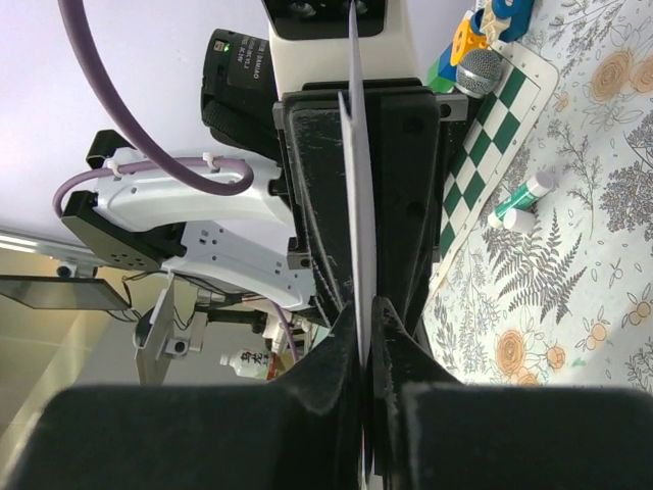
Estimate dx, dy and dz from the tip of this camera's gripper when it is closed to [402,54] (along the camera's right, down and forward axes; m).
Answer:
(0.015, -0.094, 0.022)

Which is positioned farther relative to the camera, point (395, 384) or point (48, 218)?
point (48, 218)

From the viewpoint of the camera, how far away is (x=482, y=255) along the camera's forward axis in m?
0.448

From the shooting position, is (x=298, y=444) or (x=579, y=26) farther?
(x=579, y=26)

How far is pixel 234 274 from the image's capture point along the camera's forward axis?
53.5cm

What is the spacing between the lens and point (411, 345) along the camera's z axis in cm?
9.5

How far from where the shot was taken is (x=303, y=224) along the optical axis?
0.602 ft

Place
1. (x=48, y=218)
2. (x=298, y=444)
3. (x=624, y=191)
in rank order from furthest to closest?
(x=48, y=218) → (x=624, y=191) → (x=298, y=444)

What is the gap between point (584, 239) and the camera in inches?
12.25

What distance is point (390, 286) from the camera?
16.8cm

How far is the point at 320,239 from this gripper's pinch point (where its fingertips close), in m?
0.038

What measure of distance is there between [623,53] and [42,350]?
3801 mm

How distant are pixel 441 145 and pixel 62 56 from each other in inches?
31.29

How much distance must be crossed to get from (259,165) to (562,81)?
27.9 cm

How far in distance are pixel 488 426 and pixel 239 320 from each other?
5.453 feet

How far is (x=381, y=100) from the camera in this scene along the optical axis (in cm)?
16.2

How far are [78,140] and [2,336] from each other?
3.027 metres

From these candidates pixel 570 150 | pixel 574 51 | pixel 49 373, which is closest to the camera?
pixel 570 150

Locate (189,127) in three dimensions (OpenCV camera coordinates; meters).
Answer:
(-0.243, -0.211, 0.821)

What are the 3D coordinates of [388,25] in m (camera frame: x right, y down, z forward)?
(0.023, -0.082, 0.163)

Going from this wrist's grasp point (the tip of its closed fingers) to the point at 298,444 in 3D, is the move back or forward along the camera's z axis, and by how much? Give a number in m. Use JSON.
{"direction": "back", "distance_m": 0.112}

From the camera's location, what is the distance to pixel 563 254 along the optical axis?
1.080 feet

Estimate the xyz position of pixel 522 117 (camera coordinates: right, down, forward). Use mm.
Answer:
(198, -128, 428)

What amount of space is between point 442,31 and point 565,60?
39.6cm

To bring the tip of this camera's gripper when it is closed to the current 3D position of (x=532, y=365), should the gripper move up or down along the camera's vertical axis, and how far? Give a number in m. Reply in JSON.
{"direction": "down", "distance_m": 0.077}

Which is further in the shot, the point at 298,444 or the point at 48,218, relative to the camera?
the point at 48,218

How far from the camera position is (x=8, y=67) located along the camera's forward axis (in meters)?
0.768
